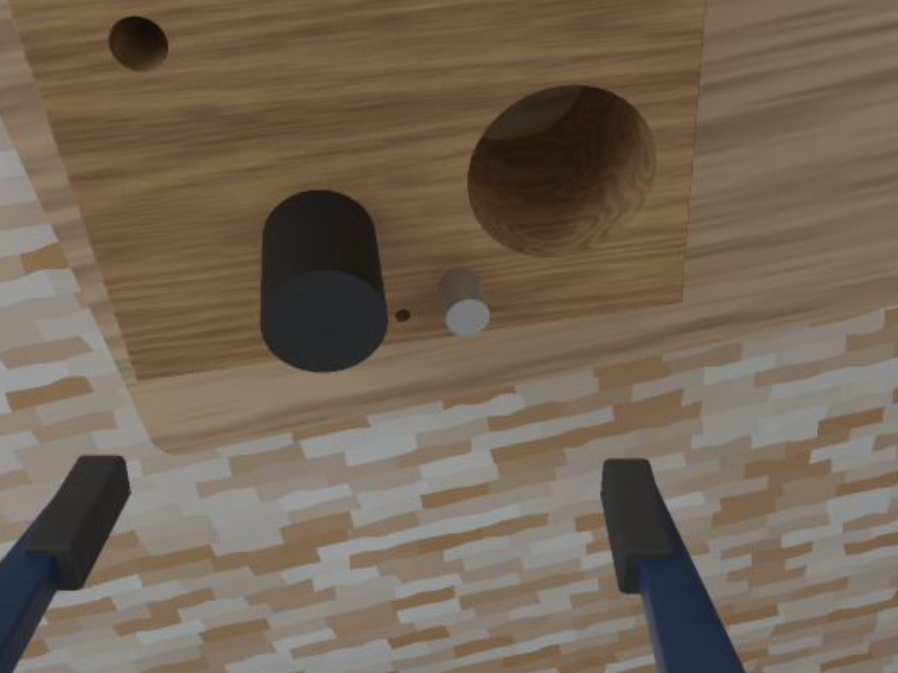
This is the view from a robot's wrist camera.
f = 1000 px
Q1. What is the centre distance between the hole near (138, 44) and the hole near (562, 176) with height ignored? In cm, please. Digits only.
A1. 10.3

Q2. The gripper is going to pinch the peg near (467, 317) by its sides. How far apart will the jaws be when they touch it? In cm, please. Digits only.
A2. 1.1

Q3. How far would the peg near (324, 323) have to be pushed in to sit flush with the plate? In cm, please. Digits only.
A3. 3.5

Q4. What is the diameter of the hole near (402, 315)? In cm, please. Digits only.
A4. 0.4

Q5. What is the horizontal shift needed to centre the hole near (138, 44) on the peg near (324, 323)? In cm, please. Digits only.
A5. 6.2

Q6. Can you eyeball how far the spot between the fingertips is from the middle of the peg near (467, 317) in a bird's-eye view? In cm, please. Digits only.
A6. 5.6

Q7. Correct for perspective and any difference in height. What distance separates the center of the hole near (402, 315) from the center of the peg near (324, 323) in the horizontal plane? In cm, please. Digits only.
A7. 3.2

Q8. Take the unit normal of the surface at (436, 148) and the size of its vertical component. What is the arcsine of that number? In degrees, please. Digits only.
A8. 90

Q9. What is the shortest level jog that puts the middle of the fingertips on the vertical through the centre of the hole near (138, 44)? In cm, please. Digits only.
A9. 4.5

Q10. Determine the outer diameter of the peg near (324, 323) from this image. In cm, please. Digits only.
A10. 2.8

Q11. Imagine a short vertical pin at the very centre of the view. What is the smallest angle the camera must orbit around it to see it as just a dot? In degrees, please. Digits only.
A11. 38

